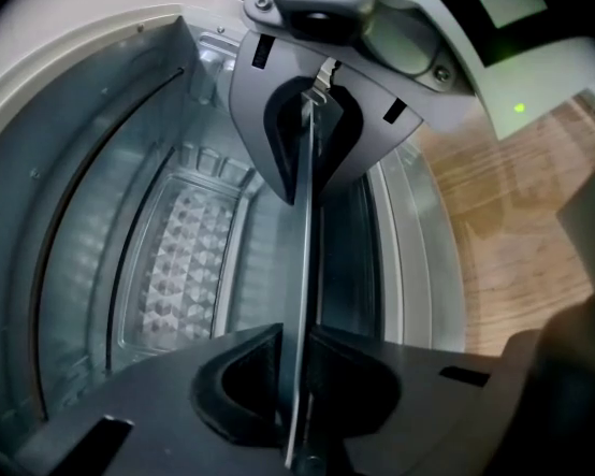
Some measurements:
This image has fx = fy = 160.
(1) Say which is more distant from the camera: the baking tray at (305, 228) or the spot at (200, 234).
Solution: The spot at (200, 234)
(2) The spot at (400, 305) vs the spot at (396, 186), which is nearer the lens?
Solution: The spot at (400, 305)
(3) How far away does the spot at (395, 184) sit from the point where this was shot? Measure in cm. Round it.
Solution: Around 11 cm
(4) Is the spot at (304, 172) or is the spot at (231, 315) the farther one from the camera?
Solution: The spot at (231, 315)
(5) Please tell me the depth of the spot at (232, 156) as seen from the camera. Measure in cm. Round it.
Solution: Around 22 cm
